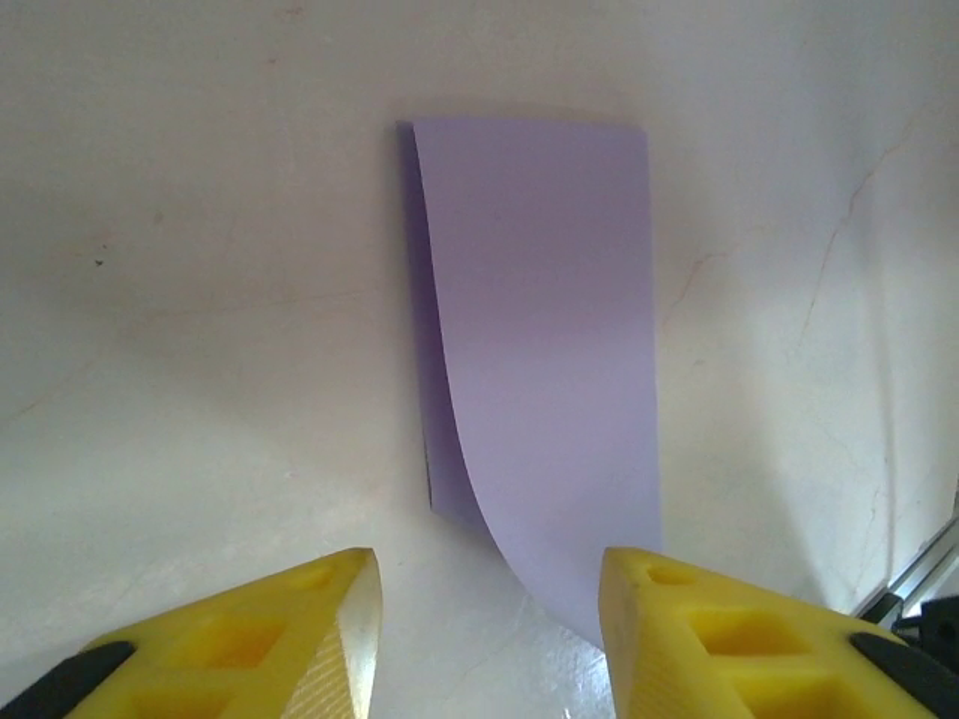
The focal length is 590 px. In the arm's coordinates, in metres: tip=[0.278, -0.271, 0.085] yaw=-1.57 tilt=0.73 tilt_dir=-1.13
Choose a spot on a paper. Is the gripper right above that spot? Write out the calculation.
Paper: at (531, 235)
Spot straight below the gripper: (316, 467)
Offset right in the image ≈ 0.069 m
Offset up in the image ≈ 0.058 m
Image right, in the arm's axes = (cos(yaw), sin(yaw)) = (cos(-1.57), sin(-1.57)) = (0.001, -1.000)
Image up, in the arm's axes = (-sin(yaw), cos(yaw)) = (1.000, 0.001)
Move = offset right × image right + offset up × image up = 0.069 × (0.001, -1.000) + 0.058 × (1.000, 0.001) = (0.058, -0.069) m
New position = tip + move = (0.278, -0.271) + (0.058, -0.069) = (0.336, -0.340) m
Length of the move = √(0.058² + (-0.069)²) = 0.090 m
Lined up (within 0.02 m)? 0.090 ≥ 0.02, so no
